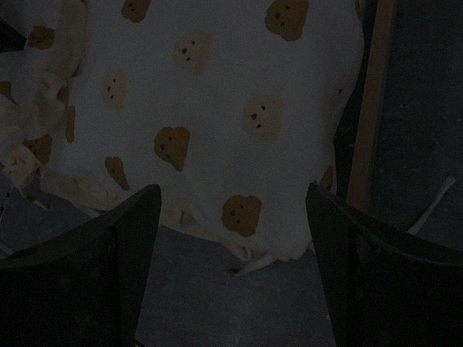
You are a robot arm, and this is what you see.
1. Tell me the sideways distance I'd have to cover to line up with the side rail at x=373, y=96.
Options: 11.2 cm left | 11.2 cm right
11.2 cm right
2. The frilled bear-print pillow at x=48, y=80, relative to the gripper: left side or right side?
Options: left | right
left
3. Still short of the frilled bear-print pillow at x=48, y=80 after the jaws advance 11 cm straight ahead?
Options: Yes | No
Yes
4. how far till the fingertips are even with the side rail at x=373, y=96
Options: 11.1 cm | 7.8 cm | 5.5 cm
11.1 cm
